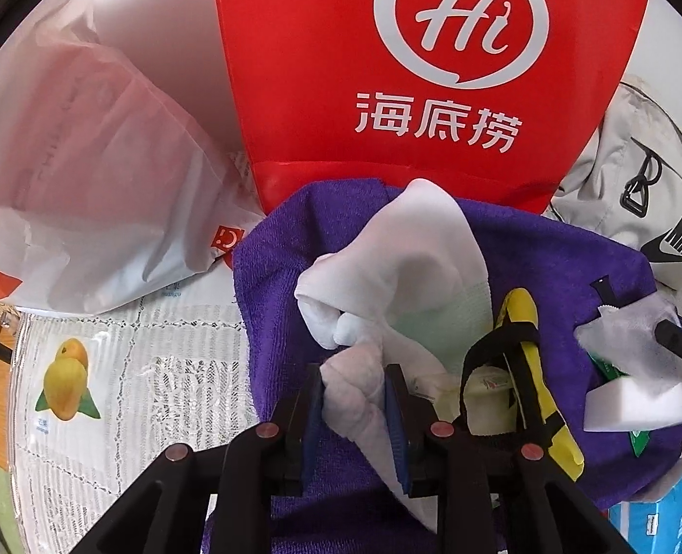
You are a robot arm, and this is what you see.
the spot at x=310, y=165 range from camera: 17.9 centimetres
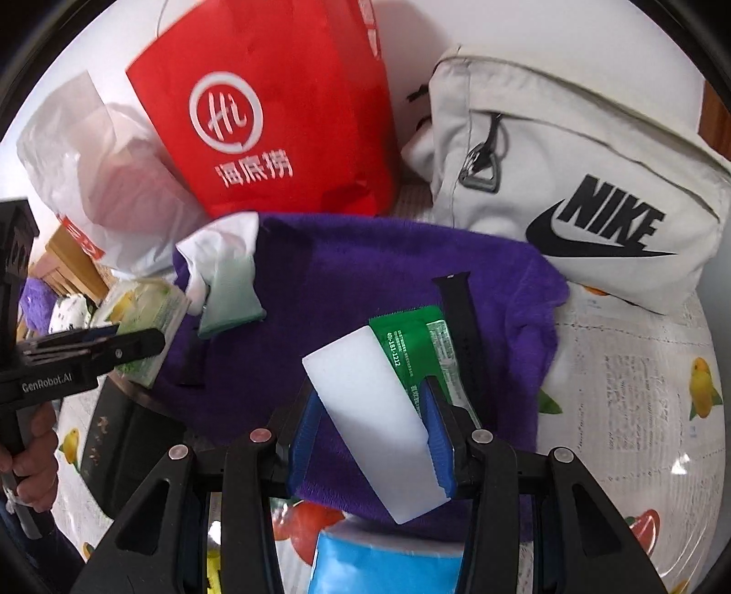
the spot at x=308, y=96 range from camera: 15.9 centimetres
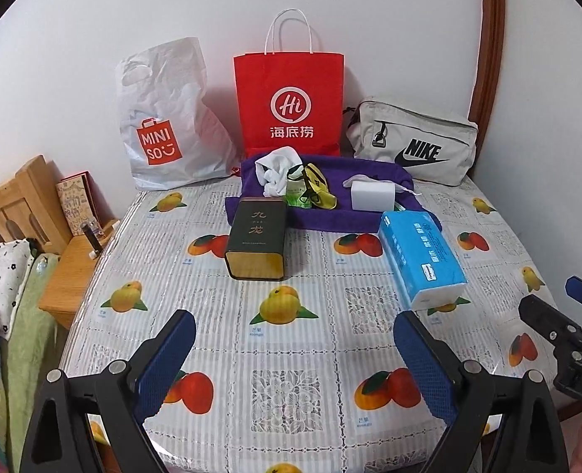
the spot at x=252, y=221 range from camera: 36.8 centimetres
